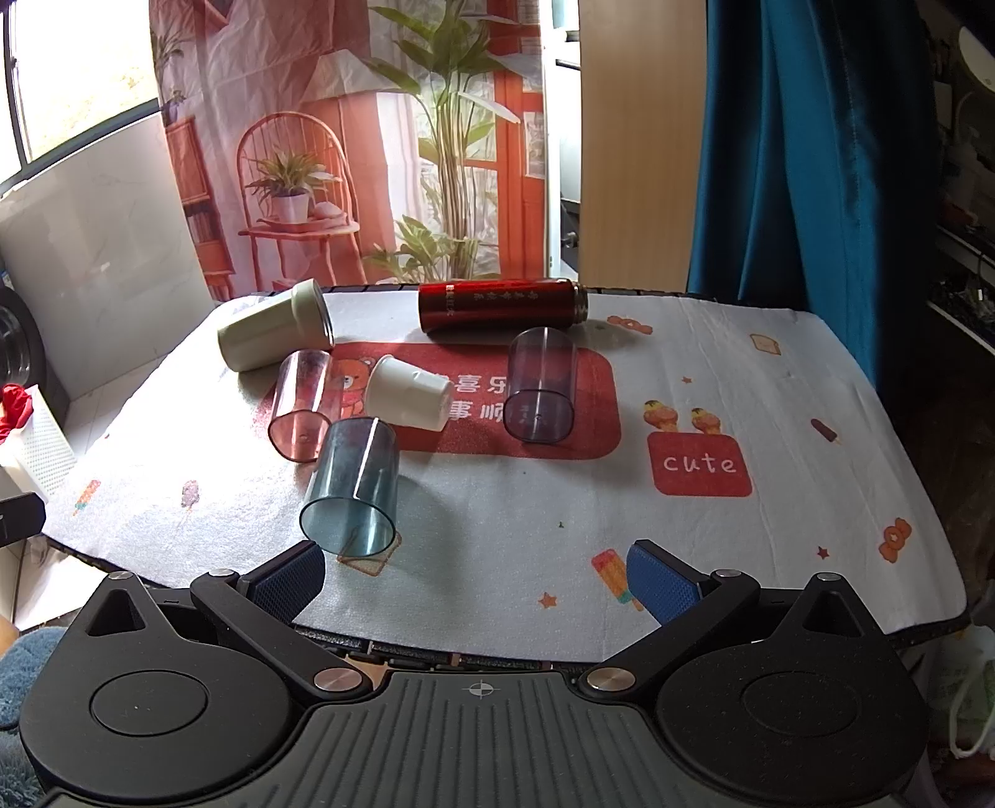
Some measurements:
Could you tell me the width of the purple-tinted cup @ (540, 355) (inches)? 2.3 inches
Quick one: depth of the purple-tinted cup @ (540, 355) (inches)? 16.0 inches
Estimate how far from the lens the white cup @ (405, 394) is. Answer in inches. 15.9 inches
